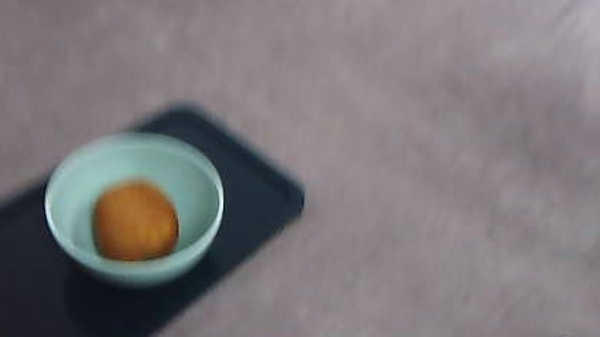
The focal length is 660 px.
Input: Which would need a smaller patch of clear table to be put down, the unheld golden-brown fruit or the teal-green bowl located at (159, 159)?
Output: the unheld golden-brown fruit
Input: If each had a box made to fit it snugly and you swapped their boxes, which would rattle around loosely, the teal-green bowl located at (159, 159) or the unheld golden-brown fruit?
Output: the unheld golden-brown fruit
Input: If a grasp were aimed at the exact centre of this view, on which side of the unheld golden-brown fruit would the gripper close, right or left?
Output: right
